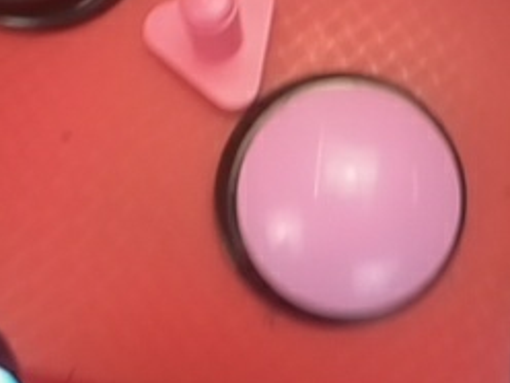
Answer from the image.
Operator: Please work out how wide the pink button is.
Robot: 7.8 centimetres.
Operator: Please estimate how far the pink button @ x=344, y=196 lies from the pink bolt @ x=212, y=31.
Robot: 6.5 centimetres.
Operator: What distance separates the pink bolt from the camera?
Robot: 20.4 centimetres.
